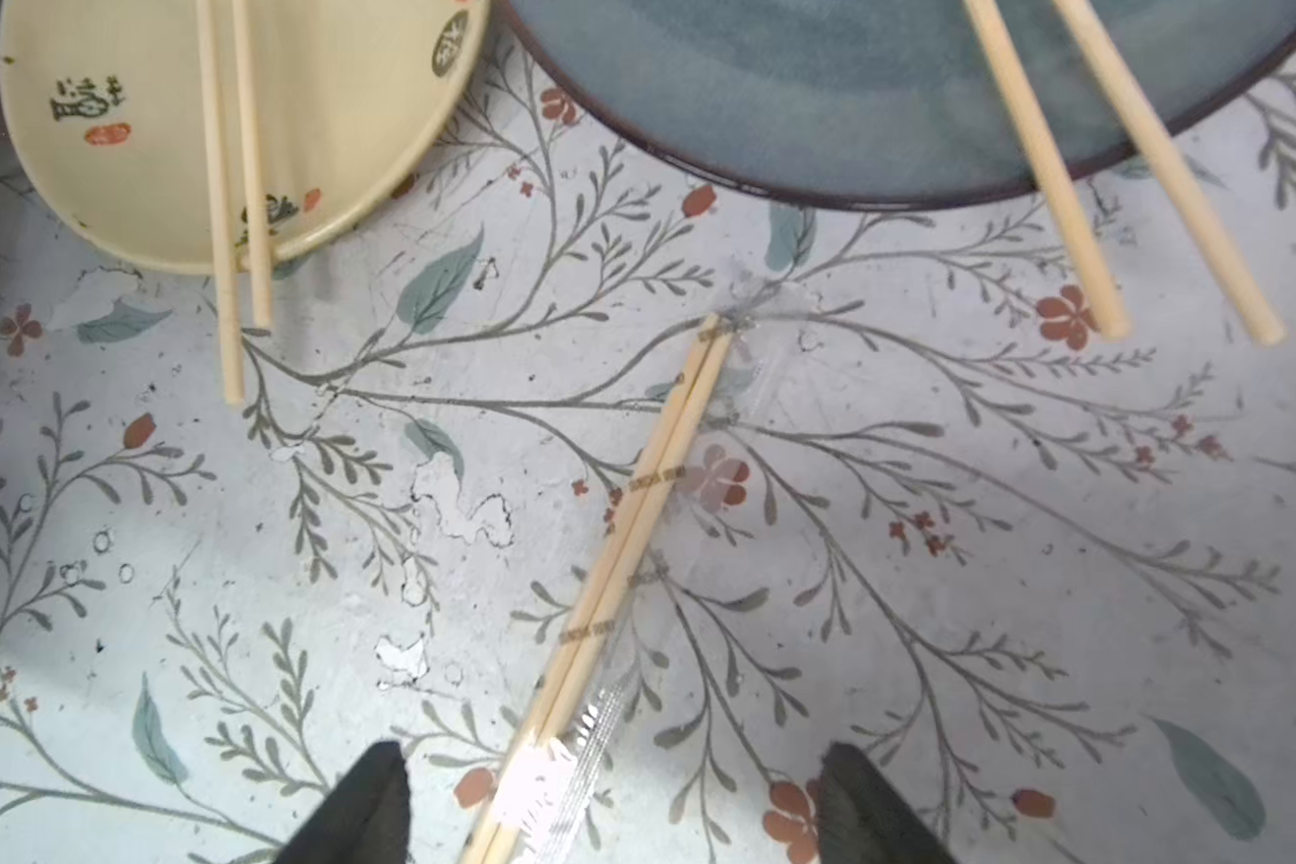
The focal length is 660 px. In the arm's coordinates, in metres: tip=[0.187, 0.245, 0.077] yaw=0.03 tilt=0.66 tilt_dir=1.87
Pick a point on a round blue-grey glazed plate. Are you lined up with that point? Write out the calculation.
Round blue-grey glazed plate: pixel (751, 6)
Where the gripper would land if it went straight down: (673, 685)
Offset right in the image ~ 0.024 m
Offset up in the image ~ 0.155 m
Image right, in the arm's axes = (cos(yaw), sin(yaw)) = (cos(0.03), sin(0.03)) = (1.000, 0.030)
Image up, in the arm's axes = (-sin(yaw), cos(yaw)) = (-0.030, 1.000)
Move = offset right * image right + offset up * image up = 0.024 * (1.000, 0.030) + 0.155 * (-0.030, 1.000) = (0.019, 0.156) m
Goal = tip + move = (0.187, 0.245) + (0.019, 0.156) = (0.206, 0.401) m
Distance to move = sqrt(0.019**2 + 0.156**2) = 0.157 m
Lined up (within 0.02 m)? 0.157 >= 0.02, so no
